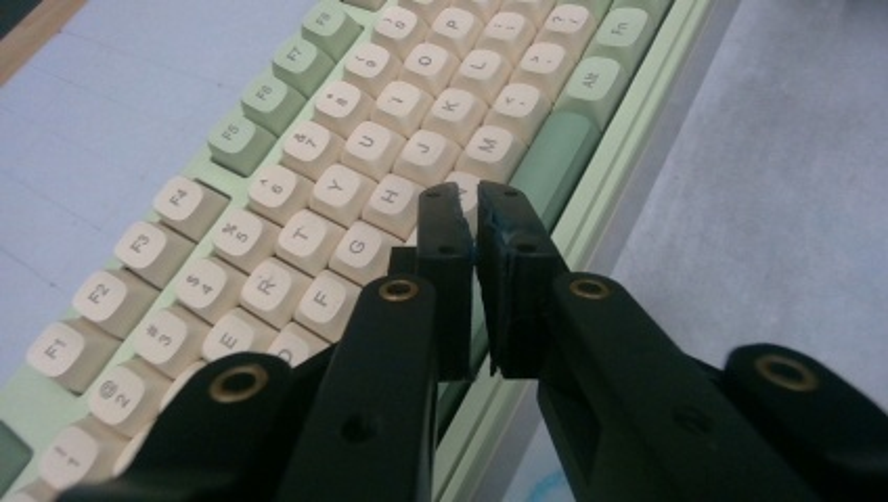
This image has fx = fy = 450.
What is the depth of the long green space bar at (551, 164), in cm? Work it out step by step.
Real size ≈ 1.7 cm
Edges: (528, 152), (576, 177)
Size in pixels = sqrt((576 - 528)^2 + (177 - 152)^2) = 54 px
Depth = focal length * real size / size in pixels = 450 * 1.7 / 54 = 14.2 cm
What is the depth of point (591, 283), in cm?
7.9
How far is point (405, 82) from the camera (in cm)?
15.9
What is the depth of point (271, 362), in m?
0.063
